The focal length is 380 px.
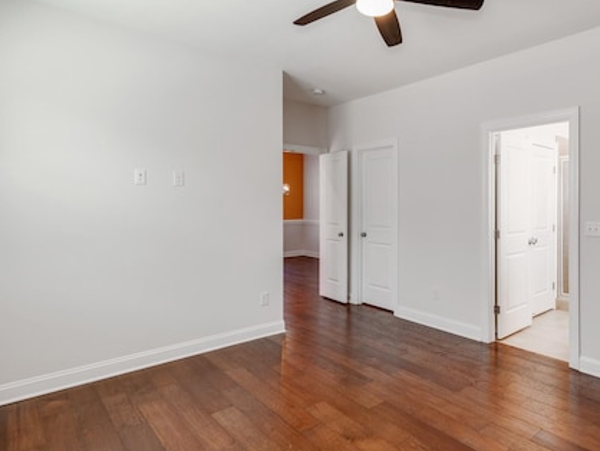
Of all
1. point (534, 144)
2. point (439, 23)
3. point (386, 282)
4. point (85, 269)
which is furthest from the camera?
point (386, 282)

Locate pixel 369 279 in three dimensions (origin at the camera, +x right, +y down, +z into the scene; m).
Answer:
(0.96, 0.71, 5.05)

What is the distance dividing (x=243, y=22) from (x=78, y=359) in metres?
2.86

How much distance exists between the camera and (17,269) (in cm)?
304

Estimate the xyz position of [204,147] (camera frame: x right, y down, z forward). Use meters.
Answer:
(-0.84, -0.73, 3.68)

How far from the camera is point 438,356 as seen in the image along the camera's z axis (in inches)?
131

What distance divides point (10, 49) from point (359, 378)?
3.43 meters

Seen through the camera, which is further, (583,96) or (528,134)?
(528,134)

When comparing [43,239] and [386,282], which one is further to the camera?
[386,282]

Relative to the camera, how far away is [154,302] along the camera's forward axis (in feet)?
11.6

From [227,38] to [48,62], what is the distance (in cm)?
129

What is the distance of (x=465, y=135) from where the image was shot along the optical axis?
3628mm

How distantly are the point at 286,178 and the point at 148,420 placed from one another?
7.60 m

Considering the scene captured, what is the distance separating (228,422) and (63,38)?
2.97 m

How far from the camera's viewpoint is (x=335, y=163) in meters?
5.29

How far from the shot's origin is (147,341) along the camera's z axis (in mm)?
3523

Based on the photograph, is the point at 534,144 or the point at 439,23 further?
the point at 534,144

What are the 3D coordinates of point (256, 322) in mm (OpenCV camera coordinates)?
(-399, 966, 4039)

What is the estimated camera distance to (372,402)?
104 inches

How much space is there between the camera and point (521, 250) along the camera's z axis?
382 cm

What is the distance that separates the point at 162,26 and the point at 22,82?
1045mm

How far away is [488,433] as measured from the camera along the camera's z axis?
2.19 metres

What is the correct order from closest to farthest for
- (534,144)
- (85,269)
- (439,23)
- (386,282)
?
(439,23) → (85,269) → (534,144) → (386,282)
